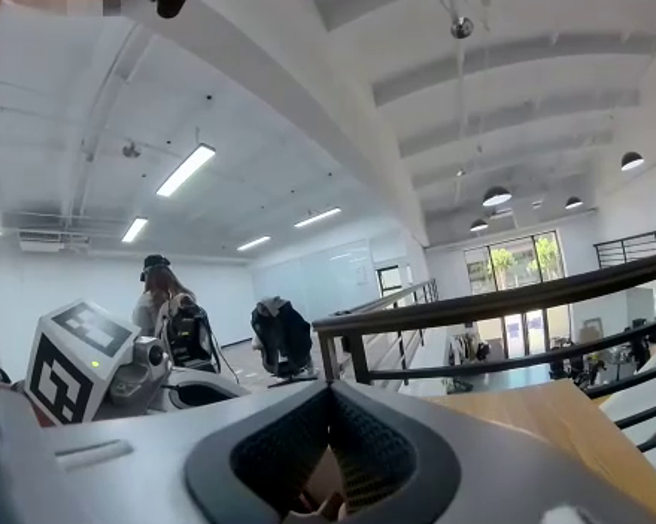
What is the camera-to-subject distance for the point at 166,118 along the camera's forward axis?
2305 millimetres

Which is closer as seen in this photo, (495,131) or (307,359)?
(307,359)

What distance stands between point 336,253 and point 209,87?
4314 mm

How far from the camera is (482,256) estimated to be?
18.371 feet

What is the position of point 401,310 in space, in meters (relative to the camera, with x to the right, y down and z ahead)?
(0.258, 0.168, 0.751)

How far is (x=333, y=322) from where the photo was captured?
866 millimetres

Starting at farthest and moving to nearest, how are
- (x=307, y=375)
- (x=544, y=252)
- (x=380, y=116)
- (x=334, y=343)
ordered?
(x=544, y=252) → (x=380, y=116) → (x=307, y=375) → (x=334, y=343)

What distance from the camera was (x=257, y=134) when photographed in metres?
3.147

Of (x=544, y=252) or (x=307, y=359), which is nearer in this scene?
(x=307, y=359)

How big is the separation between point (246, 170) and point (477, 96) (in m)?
4.059

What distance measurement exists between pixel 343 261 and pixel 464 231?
11.779ft

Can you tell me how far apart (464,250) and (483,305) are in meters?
6.284

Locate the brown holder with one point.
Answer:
[315,483]

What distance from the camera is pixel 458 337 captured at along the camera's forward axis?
586.6 centimetres

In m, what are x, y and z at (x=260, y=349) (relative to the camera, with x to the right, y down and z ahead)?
(-0.748, 0.945, 2.308)

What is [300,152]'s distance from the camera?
3814 mm

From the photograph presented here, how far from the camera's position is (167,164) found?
124.34 inches

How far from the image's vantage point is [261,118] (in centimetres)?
283.6
